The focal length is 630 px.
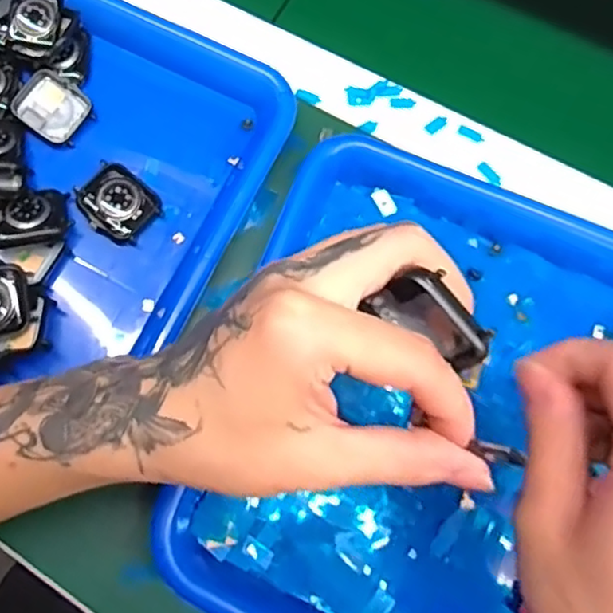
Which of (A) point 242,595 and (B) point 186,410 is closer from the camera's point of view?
(B) point 186,410

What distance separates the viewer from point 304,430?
0.732 ft

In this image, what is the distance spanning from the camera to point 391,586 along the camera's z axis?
341 millimetres

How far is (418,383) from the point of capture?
0.723ft

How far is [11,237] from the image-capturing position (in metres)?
0.315

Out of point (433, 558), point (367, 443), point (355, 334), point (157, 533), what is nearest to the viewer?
point (355, 334)

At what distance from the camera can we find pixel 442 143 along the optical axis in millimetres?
401

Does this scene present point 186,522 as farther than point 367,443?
Yes

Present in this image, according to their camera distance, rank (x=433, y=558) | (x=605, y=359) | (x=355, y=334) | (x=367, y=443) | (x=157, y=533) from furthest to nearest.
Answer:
1. (x=433, y=558)
2. (x=157, y=533)
3. (x=605, y=359)
4. (x=367, y=443)
5. (x=355, y=334)

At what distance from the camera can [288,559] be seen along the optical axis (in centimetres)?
33.2

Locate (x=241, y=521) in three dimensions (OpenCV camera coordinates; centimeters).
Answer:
(-3.6, 10.0, 33.0)

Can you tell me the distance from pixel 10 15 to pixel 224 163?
0.538 ft

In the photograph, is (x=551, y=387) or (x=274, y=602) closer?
(x=551, y=387)

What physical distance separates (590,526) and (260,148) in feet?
0.726

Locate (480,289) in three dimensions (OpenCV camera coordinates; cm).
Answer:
(9.1, -1.4, 38.1)

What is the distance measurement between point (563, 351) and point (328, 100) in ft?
0.669

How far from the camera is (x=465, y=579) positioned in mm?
348

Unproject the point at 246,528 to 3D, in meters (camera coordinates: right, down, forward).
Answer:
(-0.033, 0.103, 0.330)

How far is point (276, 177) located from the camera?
37.6cm

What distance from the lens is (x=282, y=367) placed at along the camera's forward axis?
206 millimetres

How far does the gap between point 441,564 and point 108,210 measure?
24.1 cm

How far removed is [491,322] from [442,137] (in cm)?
11.5

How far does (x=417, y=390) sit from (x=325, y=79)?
0.806 ft
